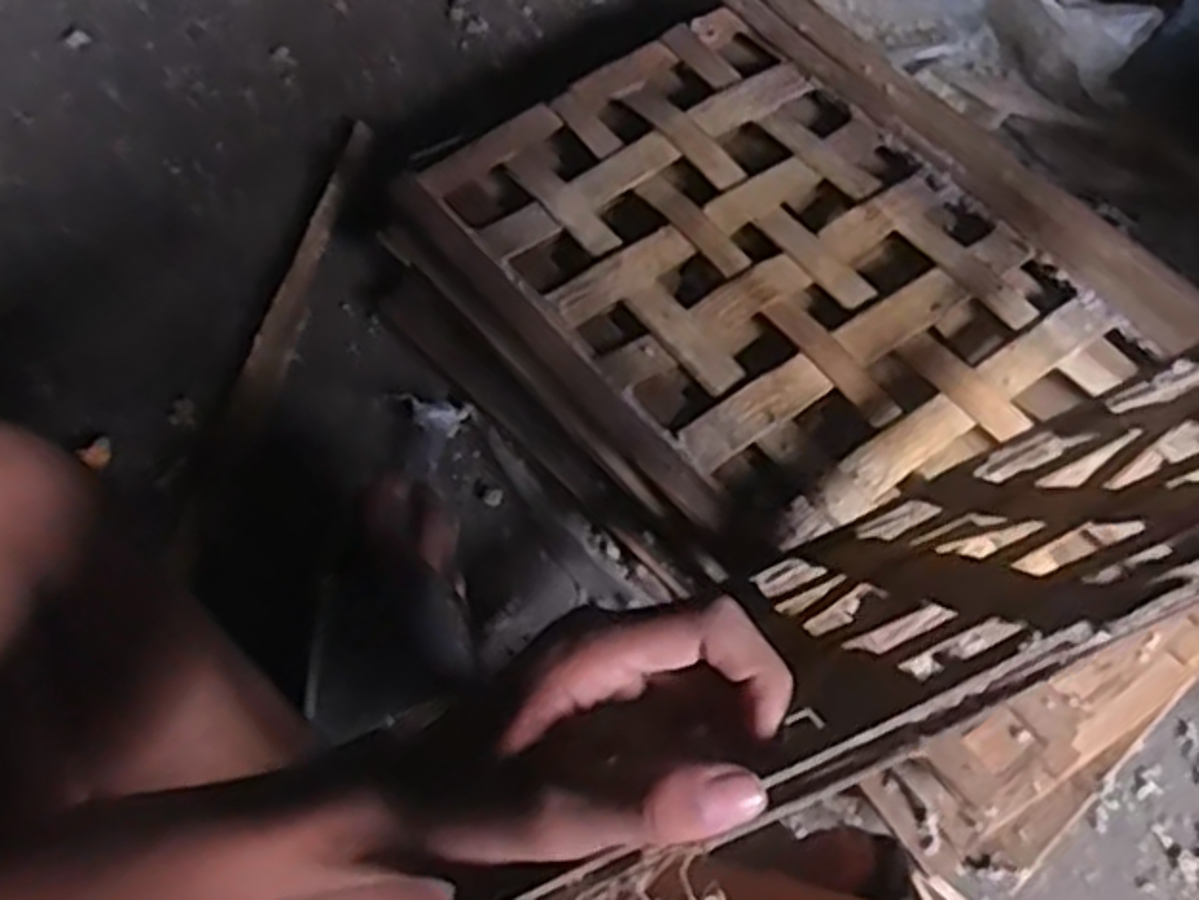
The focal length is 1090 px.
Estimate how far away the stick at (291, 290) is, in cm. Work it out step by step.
Edge pixels: (367, 124), (227, 457)
True size ≈ 25.9 cm
Size in the image = √((367 − 227)² + (457 − 124)²) = 361 px
Depth = focal length × true size / size in the image = 1090 × 25.9 / 361 = 78.2 cm
